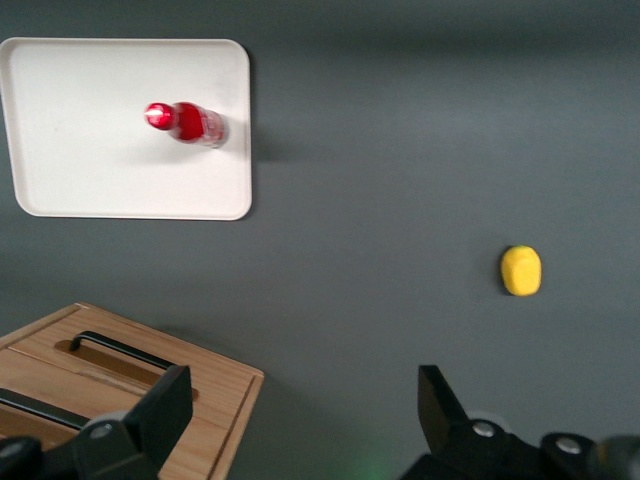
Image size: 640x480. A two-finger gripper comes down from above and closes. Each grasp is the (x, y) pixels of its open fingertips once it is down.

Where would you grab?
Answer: [[508, 294], [533, 244]]

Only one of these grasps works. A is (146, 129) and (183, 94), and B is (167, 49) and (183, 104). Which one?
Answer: A

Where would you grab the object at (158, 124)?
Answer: [[173, 143], [182, 98]]

